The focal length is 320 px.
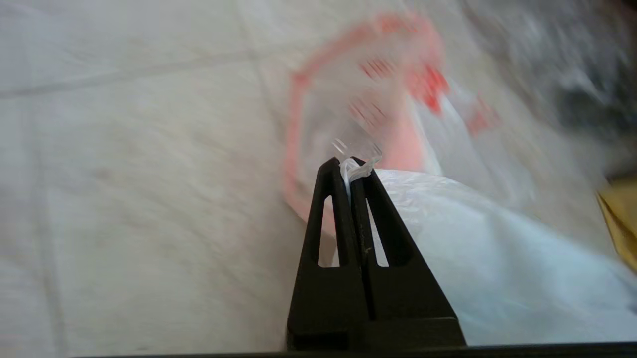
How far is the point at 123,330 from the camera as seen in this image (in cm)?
39.6

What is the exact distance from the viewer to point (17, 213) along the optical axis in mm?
411

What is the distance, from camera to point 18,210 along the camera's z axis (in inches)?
16.19
